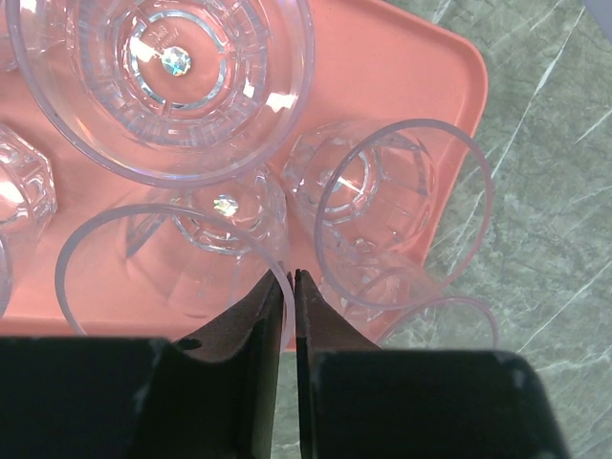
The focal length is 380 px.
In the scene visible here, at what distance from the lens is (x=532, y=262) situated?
0.325 metres

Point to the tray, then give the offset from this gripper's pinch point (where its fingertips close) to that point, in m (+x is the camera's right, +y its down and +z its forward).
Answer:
(402,67), offset (0.064, -0.116, 0.072)

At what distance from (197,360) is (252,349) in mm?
34

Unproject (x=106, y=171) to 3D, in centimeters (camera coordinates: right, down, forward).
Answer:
(-10.4, -3.2, 19.5)

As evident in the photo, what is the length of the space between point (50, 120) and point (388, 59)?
18.0 cm

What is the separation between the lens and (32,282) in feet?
0.666

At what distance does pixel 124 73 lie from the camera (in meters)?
0.180

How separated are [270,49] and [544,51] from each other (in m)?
0.192

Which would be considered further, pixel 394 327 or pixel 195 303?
pixel 394 327

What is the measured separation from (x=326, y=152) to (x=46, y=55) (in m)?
0.145

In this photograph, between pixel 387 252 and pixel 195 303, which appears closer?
pixel 195 303

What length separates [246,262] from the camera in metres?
0.228

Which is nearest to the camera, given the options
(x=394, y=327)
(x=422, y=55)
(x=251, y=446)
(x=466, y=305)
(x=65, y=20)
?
(x=251, y=446)

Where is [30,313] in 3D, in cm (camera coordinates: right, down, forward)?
(-15.4, 4.6, 20.8)

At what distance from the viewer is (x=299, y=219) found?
23.7 cm

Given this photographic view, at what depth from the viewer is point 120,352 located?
0.110 feet

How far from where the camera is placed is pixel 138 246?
21.4 cm

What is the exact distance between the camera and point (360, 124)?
22.5cm
